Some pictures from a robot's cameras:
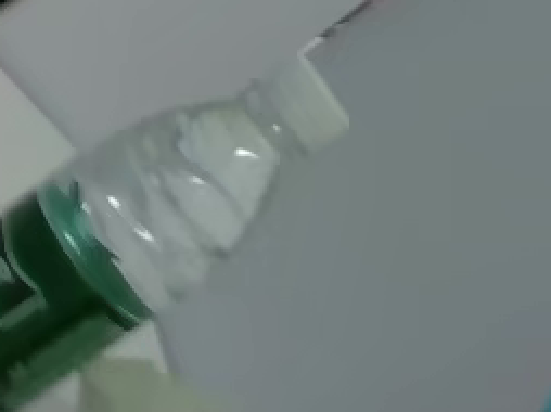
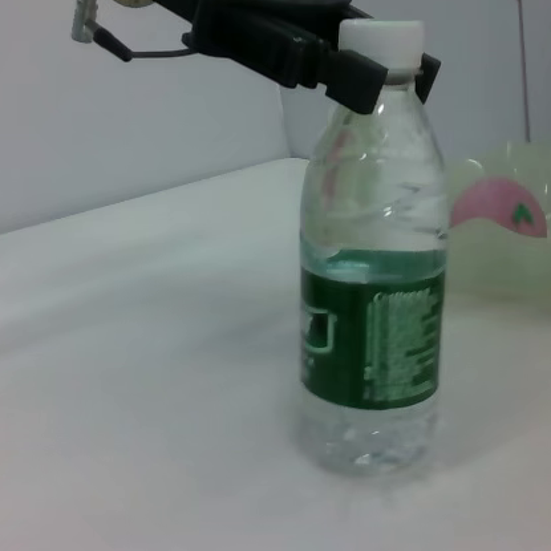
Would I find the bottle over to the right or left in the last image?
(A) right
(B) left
A
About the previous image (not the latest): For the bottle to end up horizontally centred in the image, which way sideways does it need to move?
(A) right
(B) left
A
